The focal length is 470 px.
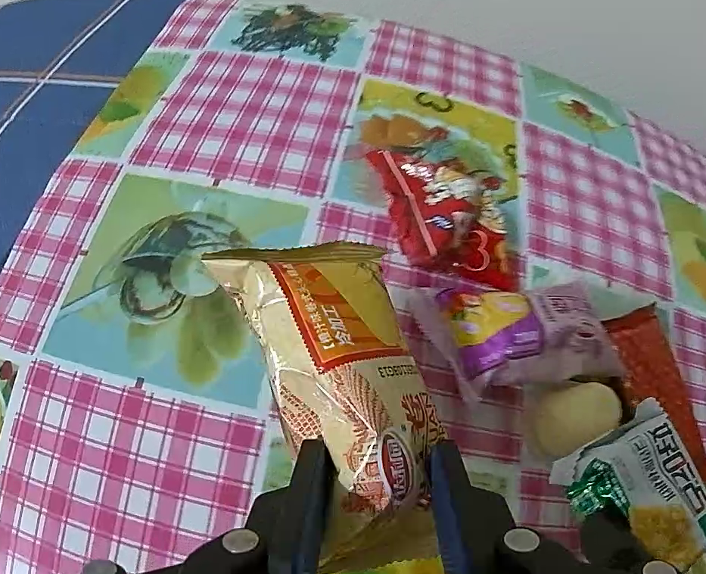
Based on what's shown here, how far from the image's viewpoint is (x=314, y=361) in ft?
0.36

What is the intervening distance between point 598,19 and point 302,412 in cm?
40.3

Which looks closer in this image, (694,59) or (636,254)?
(636,254)

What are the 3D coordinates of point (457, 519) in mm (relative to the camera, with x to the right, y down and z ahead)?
(19, 43, 78)

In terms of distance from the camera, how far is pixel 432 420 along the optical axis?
4.52 inches

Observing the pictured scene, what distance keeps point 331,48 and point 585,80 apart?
234 mm

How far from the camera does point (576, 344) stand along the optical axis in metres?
0.20

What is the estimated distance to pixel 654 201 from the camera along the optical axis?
1.026 feet

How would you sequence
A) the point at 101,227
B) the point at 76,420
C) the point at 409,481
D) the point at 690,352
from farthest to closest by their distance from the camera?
the point at 690,352
the point at 101,227
the point at 76,420
the point at 409,481

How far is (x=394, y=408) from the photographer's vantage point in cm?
10.9

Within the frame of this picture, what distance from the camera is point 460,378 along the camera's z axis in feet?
0.63

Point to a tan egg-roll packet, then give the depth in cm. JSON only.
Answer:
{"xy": [346, 375], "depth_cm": 10.8}

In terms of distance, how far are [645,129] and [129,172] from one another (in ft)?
1.41

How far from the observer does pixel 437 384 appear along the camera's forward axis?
218 millimetres

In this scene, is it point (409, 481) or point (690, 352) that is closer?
point (409, 481)

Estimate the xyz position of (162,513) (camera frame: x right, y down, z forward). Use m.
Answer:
(-0.082, 0.093, 0.168)

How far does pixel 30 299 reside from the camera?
0.20 m

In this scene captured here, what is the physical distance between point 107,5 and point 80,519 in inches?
16.97
